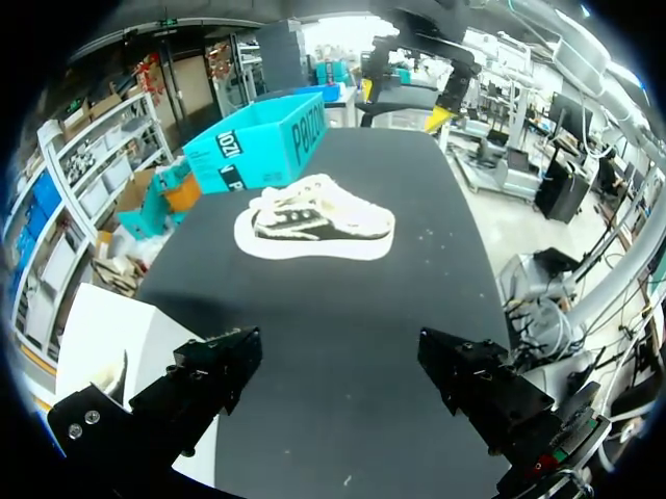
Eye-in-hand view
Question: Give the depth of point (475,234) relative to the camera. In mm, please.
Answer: About 349 mm

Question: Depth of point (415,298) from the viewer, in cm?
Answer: About 28.3 cm

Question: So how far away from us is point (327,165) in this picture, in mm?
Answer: About 526 mm

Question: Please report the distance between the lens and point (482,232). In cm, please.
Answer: About 133.7 cm

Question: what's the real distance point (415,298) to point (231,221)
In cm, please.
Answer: About 38.2 cm

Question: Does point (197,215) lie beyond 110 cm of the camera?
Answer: No

